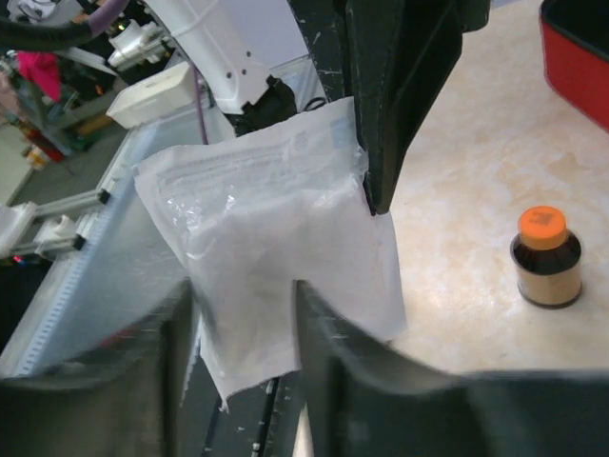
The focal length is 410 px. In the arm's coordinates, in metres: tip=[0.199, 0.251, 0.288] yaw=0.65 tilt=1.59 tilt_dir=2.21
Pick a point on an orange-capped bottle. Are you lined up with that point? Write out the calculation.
Orange-capped bottle: at (544, 248)
Going straight down, the gripper lands at: (244, 288)
Offset right in the picture ≈ 0.132 m
Offset up in the picture ≈ 0.098 m
Picture right, in the arm's axes = (cos(yaw), sin(yaw)) = (cos(0.65), sin(0.65)) = (0.796, 0.605)
Picture up, in the arm's axes = (-sin(yaw), cos(yaw)) = (-0.605, 0.796)
Move = offset right × picture right + offset up × picture up = 0.132 × (0.796, 0.605) + 0.098 × (-0.605, 0.796) = (0.046, 0.158) m
Goal = tip + move = (0.199, 0.251) + (0.046, 0.158) = (0.245, 0.409) m
Distance to move = √(0.046² + 0.158²) = 0.165 m
Lined up (within 0.02 m)? 0.165 ≥ 0.02, so no
